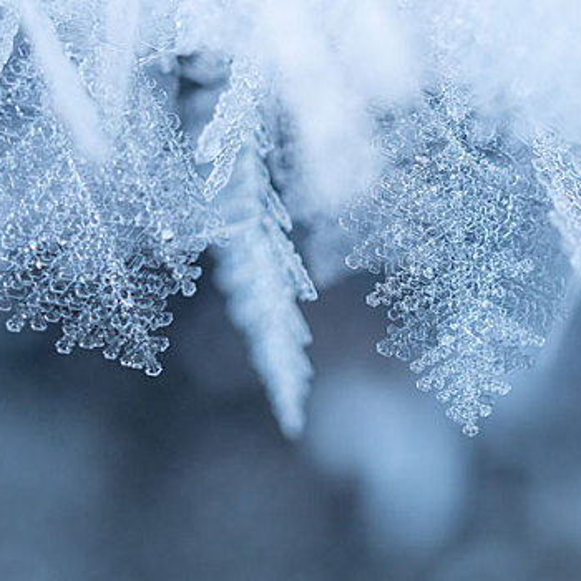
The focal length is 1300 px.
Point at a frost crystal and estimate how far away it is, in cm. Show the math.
Position in the image: (458, 254)
Edges: (435, 95), (475, 430)
Size in the image = √((475 - 435)² + (430 - 95)²) = 337 px
Physical size ≈ 1.4 cm
Depth = focal length × physical size / size in the image = 1300 × 1.4 / 337 = 5.4 cm
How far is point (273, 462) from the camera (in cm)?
6.2
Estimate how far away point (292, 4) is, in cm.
4.9
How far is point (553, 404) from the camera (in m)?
0.063
